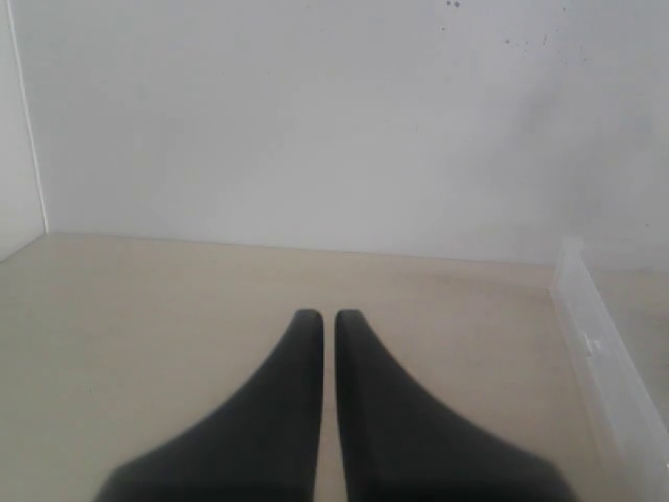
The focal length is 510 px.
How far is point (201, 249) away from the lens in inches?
26.50

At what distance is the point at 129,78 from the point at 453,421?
0.624m

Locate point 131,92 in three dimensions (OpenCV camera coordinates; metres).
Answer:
(-0.237, -0.159, 0.611)

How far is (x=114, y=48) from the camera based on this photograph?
0.594m

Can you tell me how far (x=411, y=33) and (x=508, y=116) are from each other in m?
0.140

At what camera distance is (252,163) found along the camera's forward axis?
0.626m

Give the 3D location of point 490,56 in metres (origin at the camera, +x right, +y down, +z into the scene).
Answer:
(0.168, -0.181, 0.549)

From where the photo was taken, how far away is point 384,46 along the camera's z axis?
21.89 inches

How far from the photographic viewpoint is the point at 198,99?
1.977ft

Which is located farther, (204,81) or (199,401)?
(204,81)

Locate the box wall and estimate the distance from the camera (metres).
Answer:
[596,346], 0.495 metres

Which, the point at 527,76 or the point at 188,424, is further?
the point at 527,76

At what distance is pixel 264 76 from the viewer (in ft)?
1.911

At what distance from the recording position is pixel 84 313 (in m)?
0.531

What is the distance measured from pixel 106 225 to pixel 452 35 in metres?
0.495

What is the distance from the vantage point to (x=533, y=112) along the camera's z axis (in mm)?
566

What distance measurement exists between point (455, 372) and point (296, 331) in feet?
1.289

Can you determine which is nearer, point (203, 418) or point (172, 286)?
point (203, 418)
